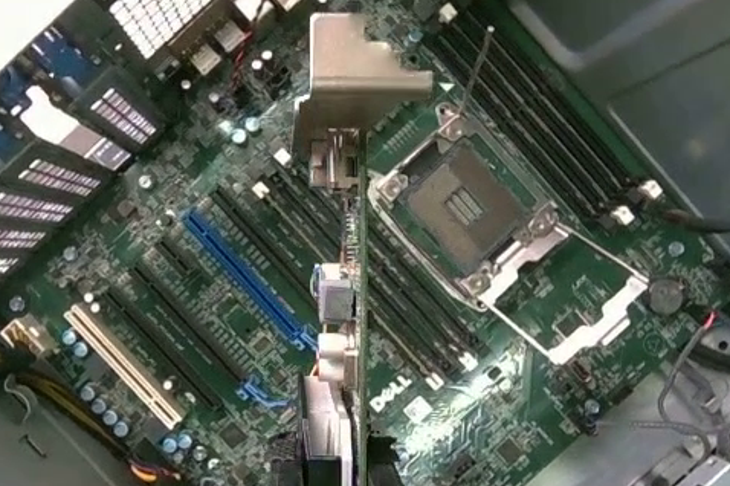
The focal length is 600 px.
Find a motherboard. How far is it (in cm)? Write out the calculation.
Position in the image: (173, 301)
Opposite edges: (184, 94), (550, 460)
Apparent size = √((550 − 184)² + (460 − 94)²) = 518 px
True size ≈ 29.2 cm
Distance = focal length × true size / apparent size = 600 × 29.2 / 518 = 33.8 cm
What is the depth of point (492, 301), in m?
0.322
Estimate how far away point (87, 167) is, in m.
0.291
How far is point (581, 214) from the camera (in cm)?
33.3
